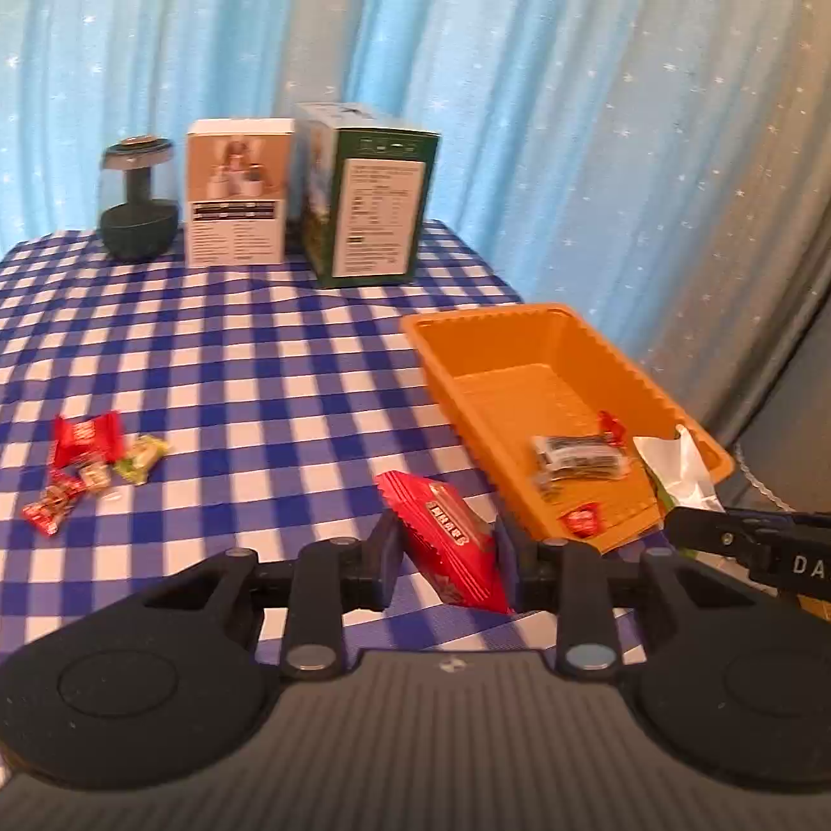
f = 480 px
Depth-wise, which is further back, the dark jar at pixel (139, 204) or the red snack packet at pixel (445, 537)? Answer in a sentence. When the dark jar at pixel (139, 204) and the red snack packet at pixel (445, 537) are compared by camera distance, the farther is the dark jar.
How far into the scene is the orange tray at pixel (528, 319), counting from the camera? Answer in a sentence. The z-distance from the camera to the orange tray at pixel (528, 319) is 49.6 centimeters.
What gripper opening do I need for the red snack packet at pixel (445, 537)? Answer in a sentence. From the image, the width of the red snack packet at pixel (445, 537) is estimated at 2.5 centimeters.
